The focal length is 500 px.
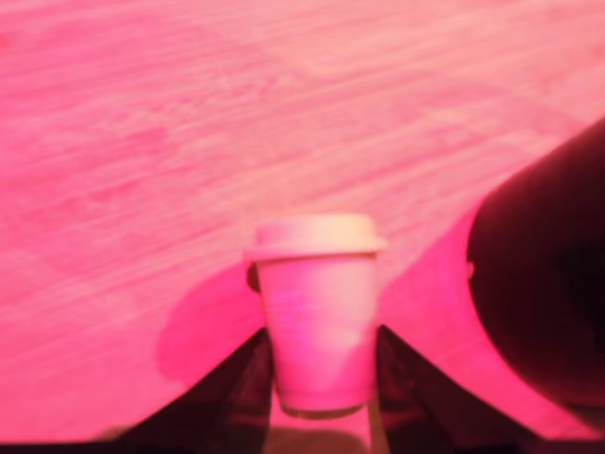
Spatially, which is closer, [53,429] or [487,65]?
[53,429]

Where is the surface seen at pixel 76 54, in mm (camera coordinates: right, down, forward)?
(-67, -51, 152)

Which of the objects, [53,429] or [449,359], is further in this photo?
[449,359]

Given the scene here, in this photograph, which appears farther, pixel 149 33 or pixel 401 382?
pixel 149 33

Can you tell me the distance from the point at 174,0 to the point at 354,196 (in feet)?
0.282

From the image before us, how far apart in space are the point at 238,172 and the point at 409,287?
63mm

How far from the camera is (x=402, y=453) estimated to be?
9.9 centimetres

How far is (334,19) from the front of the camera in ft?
0.579

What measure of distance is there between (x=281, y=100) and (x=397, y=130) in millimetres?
40

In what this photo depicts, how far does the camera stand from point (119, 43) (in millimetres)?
156

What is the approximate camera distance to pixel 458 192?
0.168 m

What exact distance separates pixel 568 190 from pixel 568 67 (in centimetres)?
9.6

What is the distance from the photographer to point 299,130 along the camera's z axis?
161 mm

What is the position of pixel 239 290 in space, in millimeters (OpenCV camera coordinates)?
(-18, 18, 142)

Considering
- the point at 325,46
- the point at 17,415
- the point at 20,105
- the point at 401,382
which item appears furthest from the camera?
the point at 325,46

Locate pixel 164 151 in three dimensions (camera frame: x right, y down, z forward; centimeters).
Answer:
(-4.1, -2.2, 14.9)

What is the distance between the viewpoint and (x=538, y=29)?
0.197 m

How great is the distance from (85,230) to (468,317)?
114mm

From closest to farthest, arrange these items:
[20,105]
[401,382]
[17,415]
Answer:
[401,382]
[17,415]
[20,105]

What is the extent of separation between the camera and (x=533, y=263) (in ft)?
0.435

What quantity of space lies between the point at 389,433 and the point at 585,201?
0.069 m

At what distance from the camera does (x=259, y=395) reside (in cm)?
10.6

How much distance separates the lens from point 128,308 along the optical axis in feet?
0.440
